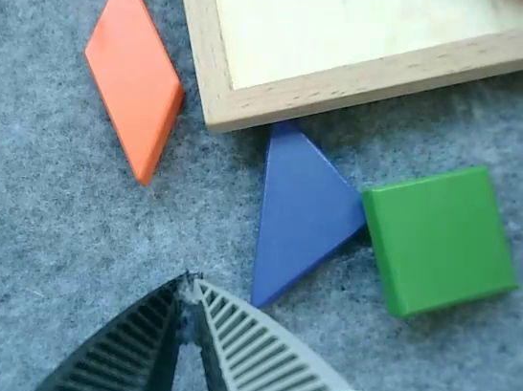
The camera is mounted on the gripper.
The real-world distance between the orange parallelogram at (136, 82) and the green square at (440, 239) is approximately 4 inches.
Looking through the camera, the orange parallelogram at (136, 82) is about 5 inches away.
